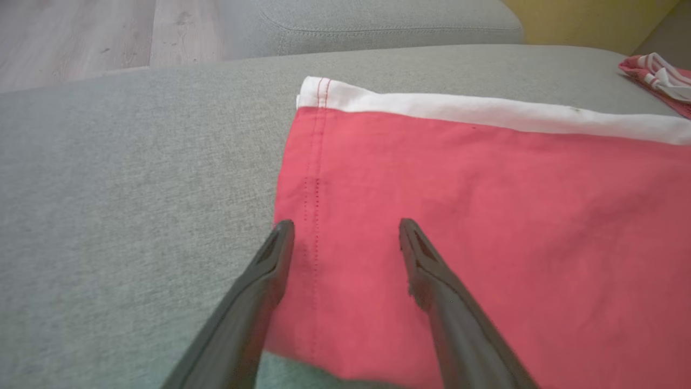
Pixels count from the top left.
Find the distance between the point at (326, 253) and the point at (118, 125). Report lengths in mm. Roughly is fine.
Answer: 156mm
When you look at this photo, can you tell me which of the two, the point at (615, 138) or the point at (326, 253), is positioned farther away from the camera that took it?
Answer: the point at (615, 138)
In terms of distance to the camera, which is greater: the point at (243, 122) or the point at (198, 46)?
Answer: the point at (198, 46)
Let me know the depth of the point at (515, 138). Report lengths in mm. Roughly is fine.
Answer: 167mm
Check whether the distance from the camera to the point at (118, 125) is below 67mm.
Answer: no
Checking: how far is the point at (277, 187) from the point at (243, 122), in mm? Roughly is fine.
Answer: 61mm
